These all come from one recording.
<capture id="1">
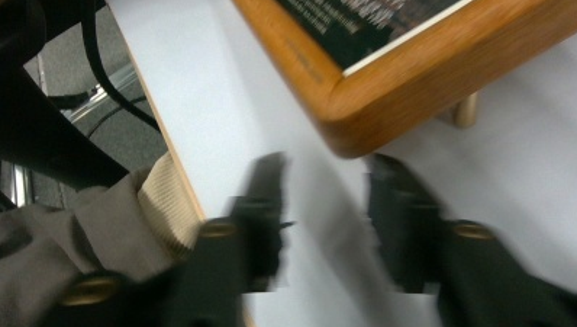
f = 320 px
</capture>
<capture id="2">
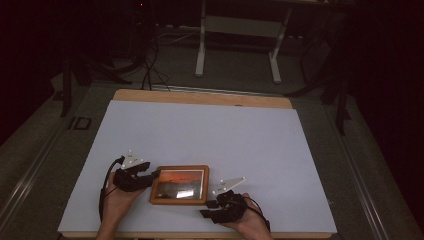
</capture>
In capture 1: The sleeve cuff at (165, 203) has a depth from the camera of 22.1 centimeters.
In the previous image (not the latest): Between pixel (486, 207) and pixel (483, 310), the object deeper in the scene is pixel (486, 207).
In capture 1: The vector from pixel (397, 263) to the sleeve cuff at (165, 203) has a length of 18.4 centimeters.
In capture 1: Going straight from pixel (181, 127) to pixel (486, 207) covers 14.5 centimeters.
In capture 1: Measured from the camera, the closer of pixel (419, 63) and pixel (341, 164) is pixel (419, 63).
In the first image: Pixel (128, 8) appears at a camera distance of 22.8 centimeters.
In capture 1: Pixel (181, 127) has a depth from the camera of 17.0 centimeters.
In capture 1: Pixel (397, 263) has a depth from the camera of 7.5 centimeters.
